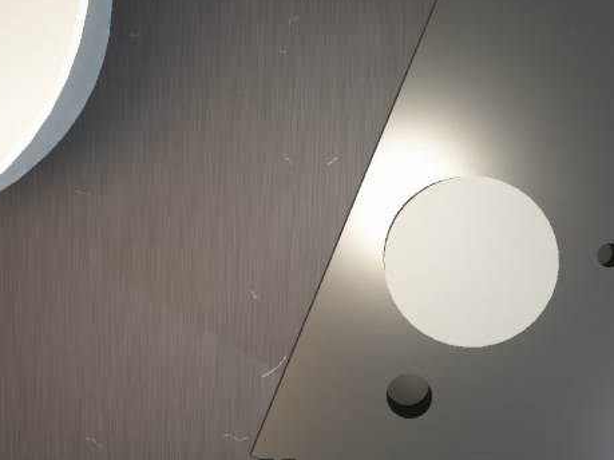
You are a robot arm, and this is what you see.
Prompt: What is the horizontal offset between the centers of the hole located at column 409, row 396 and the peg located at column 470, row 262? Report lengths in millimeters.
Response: 36mm

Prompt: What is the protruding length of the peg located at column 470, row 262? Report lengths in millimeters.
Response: 10mm

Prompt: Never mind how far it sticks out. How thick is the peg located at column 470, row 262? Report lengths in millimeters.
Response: 38mm

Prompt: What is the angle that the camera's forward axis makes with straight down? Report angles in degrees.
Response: 6 deg

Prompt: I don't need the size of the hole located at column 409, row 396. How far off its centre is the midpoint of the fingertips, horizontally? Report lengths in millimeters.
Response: 24mm

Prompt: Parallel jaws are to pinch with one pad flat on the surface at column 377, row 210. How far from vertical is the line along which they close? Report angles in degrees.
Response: 0 deg

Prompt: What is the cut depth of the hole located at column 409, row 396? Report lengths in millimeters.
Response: 10mm

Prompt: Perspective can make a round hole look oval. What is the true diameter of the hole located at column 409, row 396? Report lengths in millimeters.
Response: 11mm

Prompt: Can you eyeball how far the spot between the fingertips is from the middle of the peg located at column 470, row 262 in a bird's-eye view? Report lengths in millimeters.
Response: 41mm

